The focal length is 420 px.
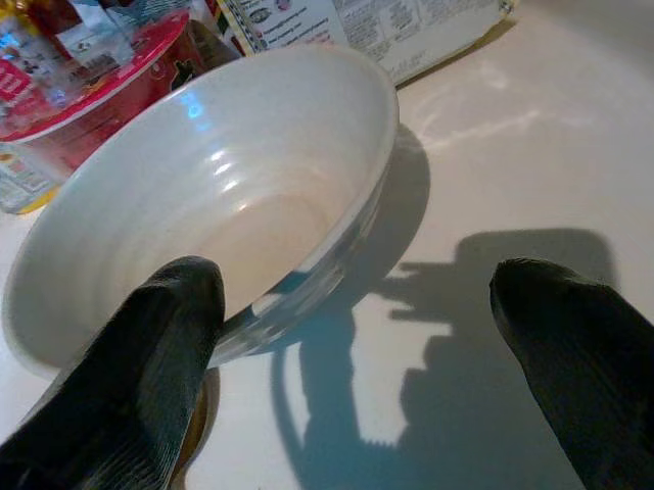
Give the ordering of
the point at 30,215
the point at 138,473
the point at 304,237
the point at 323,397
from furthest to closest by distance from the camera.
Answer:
1. the point at 30,215
2. the point at 304,237
3. the point at 323,397
4. the point at 138,473

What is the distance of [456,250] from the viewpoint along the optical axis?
15.9 centimetres

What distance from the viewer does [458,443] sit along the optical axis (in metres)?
0.116

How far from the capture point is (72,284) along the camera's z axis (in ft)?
0.554

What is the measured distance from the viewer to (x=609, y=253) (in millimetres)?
135

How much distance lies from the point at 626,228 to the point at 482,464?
91 millimetres

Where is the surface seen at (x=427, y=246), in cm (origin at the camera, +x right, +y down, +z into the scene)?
(4.0, 0.3, 16.5)

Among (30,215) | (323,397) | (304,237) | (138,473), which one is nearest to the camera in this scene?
(138,473)

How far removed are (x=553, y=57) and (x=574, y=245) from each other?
0.108 m

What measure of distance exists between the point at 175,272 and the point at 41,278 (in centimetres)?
11.0

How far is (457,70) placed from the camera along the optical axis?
23.0 cm

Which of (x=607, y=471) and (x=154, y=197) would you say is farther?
(x=154, y=197)

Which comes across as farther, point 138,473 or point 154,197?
point 154,197

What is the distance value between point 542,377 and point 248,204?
0.151 meters

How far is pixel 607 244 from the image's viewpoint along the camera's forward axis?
0.450 feet

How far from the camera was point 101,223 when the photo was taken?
184 millimetres

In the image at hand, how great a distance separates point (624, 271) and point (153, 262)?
0.599 feet

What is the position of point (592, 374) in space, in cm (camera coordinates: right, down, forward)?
(4.2, 2.1, 6.5)

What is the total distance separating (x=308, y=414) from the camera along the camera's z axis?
0.140 metres

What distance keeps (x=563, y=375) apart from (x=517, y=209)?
100mm

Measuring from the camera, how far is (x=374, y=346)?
0.146 m

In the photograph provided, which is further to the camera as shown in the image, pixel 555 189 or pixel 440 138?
pixel 440 138

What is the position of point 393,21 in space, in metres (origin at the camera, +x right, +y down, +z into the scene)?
(0.033, -0.106, 0.202)
